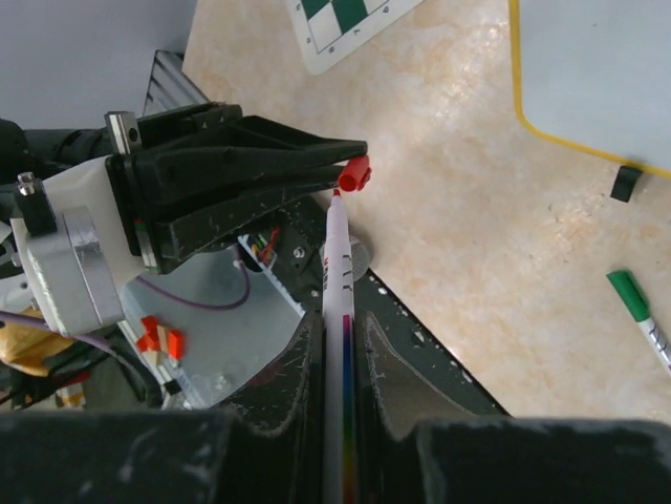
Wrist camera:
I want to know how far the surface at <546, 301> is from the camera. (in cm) I'd say 38.3 centimeters.
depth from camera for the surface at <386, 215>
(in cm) I'd say 47.6 centimeters.
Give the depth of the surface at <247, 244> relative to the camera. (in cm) 63.7 centimeters or so.
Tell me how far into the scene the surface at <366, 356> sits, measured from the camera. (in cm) Looks like 9.9 centimeters.
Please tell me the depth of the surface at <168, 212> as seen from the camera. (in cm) Looks like 22.1 centimeters.
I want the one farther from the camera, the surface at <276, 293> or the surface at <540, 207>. The surface at <276, 293> is the farther one.
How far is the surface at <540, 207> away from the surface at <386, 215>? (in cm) I'd say 15.9 centimeters.
